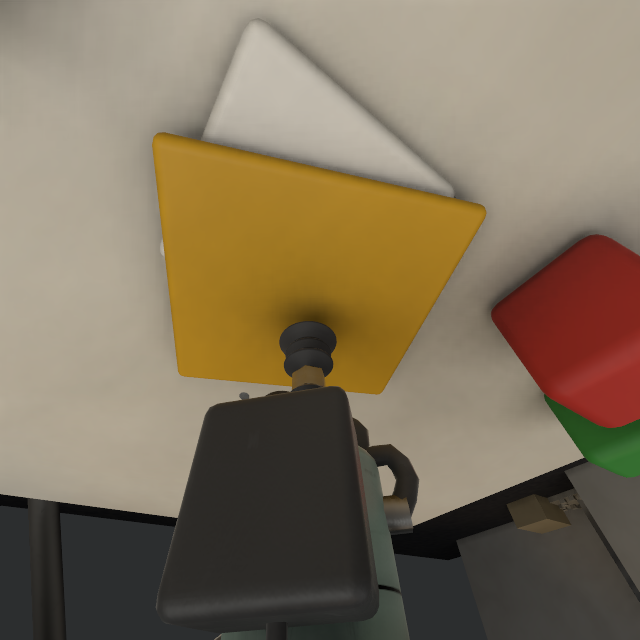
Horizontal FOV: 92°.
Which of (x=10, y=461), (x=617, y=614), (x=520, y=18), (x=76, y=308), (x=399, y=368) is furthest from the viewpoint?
(x=617, y=614)

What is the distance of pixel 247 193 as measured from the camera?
0.106 metres

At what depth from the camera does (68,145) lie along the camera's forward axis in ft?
0.360

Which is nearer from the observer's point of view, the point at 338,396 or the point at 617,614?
the point at 338,396

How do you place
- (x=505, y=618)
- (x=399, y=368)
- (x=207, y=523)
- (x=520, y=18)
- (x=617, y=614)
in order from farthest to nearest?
(x=505, y=618) > (x=617, y=614) > (x=399, y=368) > (x=520, y=18) > (x=207, y=523)

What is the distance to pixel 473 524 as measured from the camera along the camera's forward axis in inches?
119.06

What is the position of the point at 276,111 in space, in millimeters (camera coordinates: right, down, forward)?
(-14, -66, 98)

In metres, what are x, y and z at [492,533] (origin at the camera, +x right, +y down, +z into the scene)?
(1.741, 2.155, 3.127)

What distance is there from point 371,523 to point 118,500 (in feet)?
1.190

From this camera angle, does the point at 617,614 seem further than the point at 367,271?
Yes

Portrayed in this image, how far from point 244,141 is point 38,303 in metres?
0.135

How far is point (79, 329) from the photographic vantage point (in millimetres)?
166

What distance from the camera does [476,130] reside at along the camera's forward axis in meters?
0.113

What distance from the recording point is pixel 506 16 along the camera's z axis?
0.306 feet

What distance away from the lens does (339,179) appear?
10.6 cm

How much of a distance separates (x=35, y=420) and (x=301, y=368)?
0.226m

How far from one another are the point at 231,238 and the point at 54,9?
77mm

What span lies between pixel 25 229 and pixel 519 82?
19.6cm

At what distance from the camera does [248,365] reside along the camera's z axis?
16.5 centimetres

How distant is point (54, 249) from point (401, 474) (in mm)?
164

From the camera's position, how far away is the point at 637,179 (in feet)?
0.420

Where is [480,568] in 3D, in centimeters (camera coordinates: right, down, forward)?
(160.2, 248.0, 309.3)
